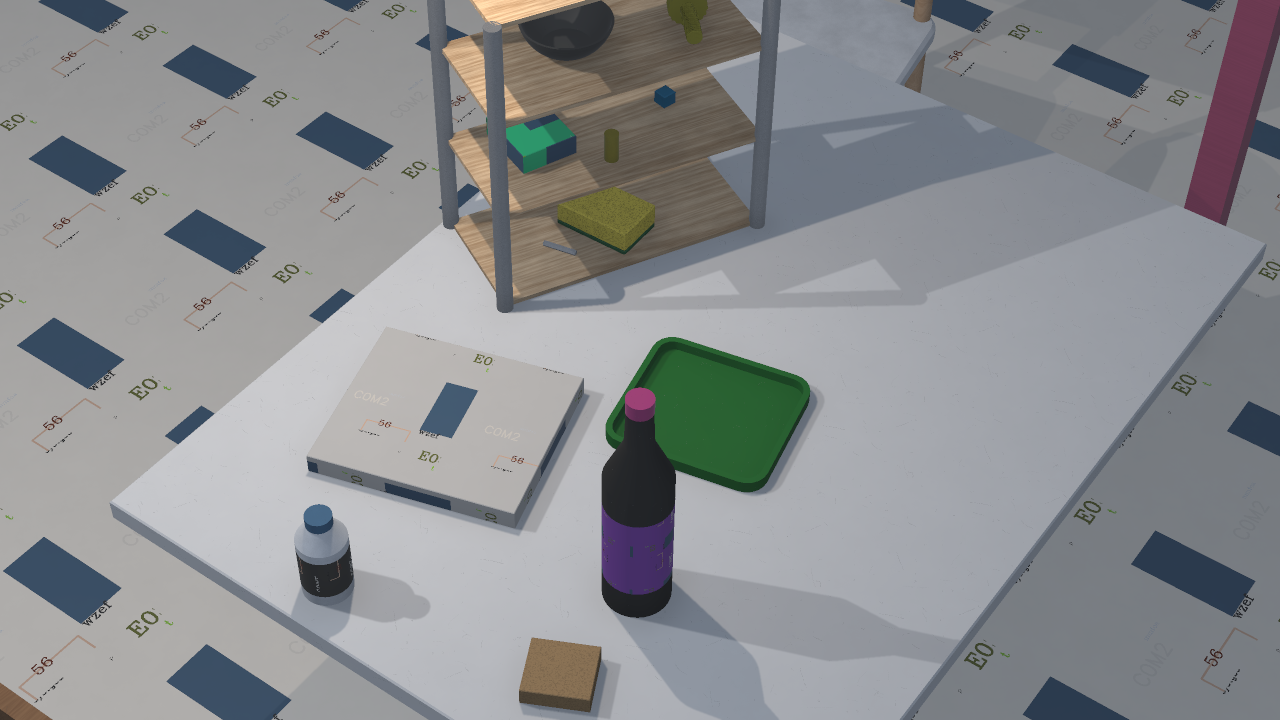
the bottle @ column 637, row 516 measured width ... 0.07 m.
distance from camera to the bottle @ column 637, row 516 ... 2.15 m.
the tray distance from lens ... 2.47 m.
